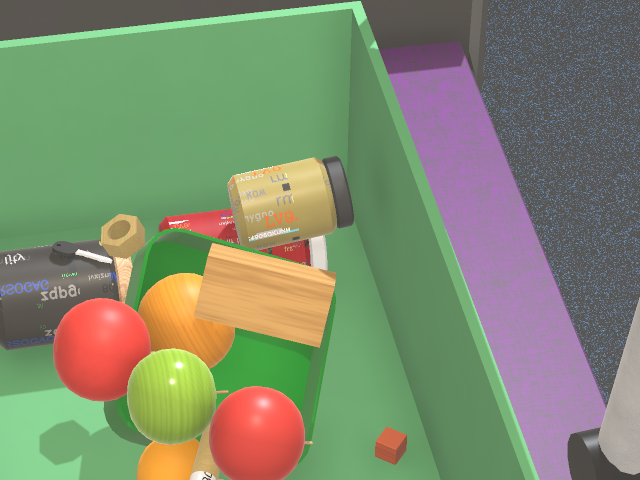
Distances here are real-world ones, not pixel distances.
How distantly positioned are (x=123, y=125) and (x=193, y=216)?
10.8 cm

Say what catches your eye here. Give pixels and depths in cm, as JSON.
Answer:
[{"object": "block", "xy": [390, 445], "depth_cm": 197.1}, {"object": "jar", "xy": [52, 289], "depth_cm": 202.3}]

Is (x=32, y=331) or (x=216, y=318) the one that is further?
(x=32, y=331)

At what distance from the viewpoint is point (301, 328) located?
184.6cm

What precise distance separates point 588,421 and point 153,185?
18.03 inches

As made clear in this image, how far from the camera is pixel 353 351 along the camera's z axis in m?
2.080

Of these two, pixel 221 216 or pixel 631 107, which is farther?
pixel 631 107

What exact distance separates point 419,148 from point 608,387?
2.550 ft

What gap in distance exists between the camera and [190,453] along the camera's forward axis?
1.861 meters

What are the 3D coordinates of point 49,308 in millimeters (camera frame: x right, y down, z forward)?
(-230, 58, 2024)

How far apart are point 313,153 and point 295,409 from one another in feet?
1.402

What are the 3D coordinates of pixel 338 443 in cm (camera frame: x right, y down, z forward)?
(1.6, 17.1, 199.8)

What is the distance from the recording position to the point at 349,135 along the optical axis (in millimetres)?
2180

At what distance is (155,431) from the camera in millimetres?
1813

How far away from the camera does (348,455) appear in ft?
6.524

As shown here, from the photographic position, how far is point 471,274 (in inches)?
85.08

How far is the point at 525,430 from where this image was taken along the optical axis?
201.7 cm

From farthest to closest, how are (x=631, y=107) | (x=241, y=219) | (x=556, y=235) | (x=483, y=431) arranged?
(x=631, y=107) → (x=556, y=235) → (x=241, y=219) → (x=483, y=431)
